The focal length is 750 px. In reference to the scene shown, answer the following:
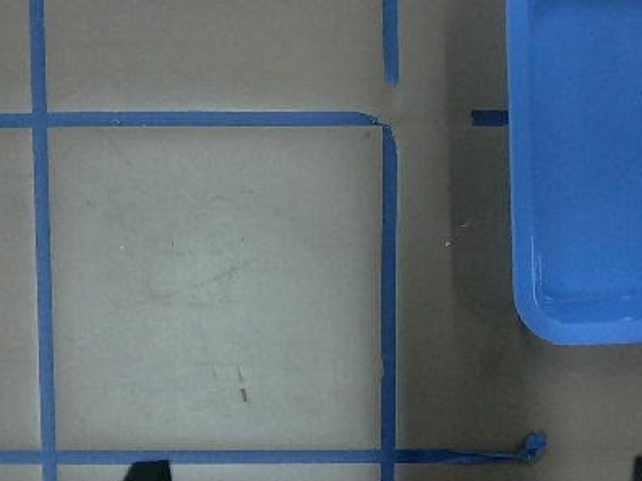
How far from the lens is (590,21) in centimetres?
49.9

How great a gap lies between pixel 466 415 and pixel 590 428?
3.53 inches

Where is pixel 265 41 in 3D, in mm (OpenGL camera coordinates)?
(-38, 137, -512)

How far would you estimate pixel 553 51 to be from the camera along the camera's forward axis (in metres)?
0.50

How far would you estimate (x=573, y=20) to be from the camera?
49.9 cm

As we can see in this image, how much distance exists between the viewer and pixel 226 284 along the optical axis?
0.53 metres

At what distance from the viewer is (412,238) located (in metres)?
0.53

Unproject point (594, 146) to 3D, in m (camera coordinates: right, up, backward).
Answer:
(0.189, 0.065, -0.510)

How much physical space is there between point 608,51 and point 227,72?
262 mm

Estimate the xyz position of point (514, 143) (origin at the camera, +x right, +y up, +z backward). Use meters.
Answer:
(0.126, 0.063, -0.482)

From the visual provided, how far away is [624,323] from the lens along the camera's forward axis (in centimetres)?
49.8

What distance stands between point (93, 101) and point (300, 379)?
243 mm

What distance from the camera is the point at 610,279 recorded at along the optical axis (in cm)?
52.2

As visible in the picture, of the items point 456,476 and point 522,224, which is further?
point 456,476

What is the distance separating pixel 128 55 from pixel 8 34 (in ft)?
0.27

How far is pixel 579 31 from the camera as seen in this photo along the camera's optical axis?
1.640ft

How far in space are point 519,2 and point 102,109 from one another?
11.38 inches

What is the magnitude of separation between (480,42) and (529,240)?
5.49 inches

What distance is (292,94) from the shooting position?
516mm

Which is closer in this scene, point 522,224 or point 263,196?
point 522,224
